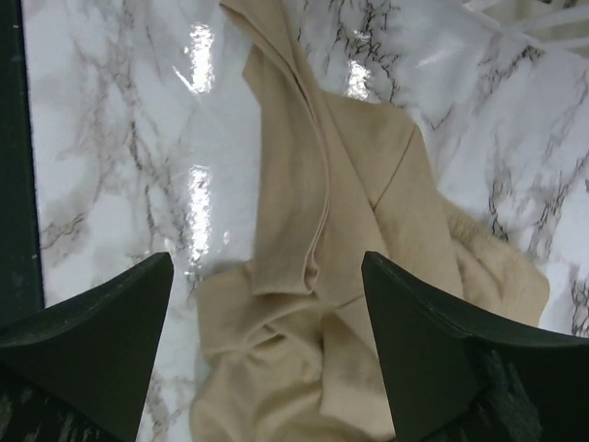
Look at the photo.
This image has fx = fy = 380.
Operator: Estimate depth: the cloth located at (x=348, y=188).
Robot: Maybe 224 mm.
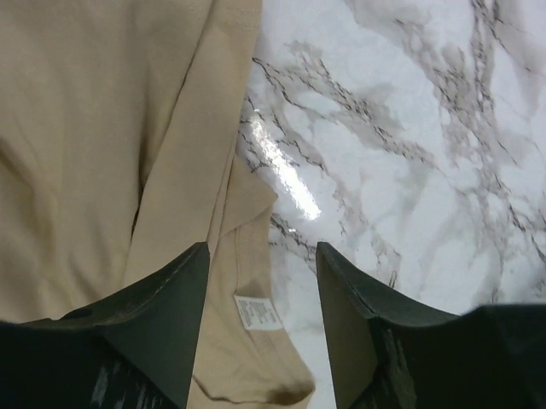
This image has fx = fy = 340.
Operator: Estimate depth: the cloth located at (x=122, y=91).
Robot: Maybe 165 mm.
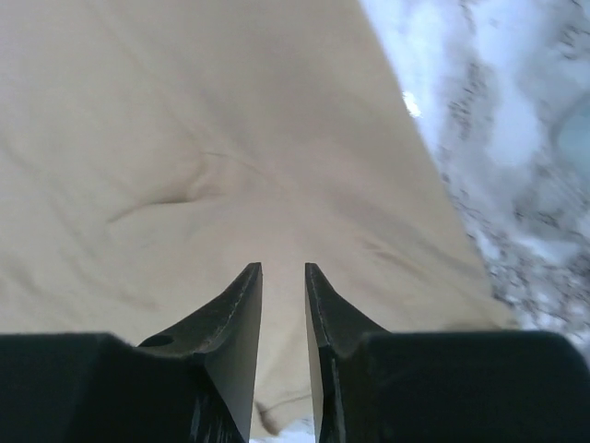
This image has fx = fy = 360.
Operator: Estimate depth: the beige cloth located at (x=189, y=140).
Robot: Maybe 211 mm.
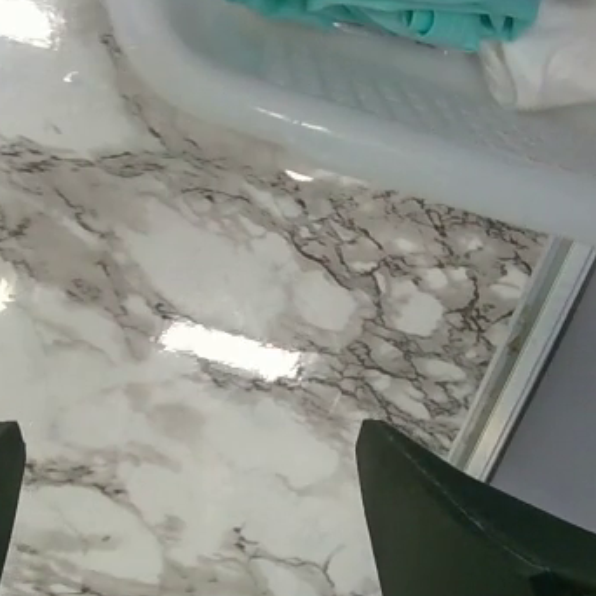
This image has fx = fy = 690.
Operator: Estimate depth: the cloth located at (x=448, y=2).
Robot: Maybe 223 mm.
